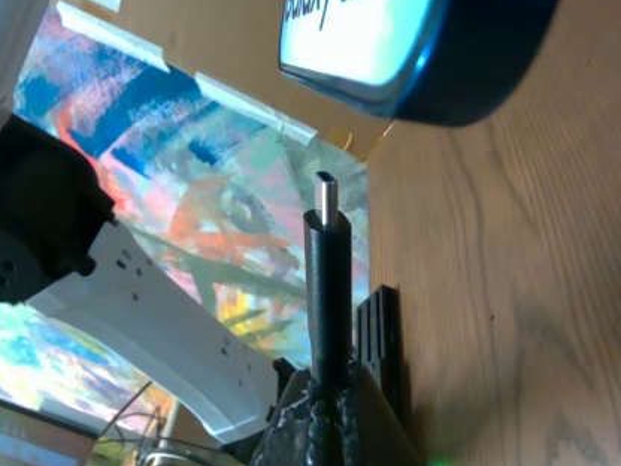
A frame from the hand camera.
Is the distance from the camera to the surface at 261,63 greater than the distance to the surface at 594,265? Yes
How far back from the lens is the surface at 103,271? 306 millimetres, roughly.
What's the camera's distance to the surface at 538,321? 381 millimetres from the camera.
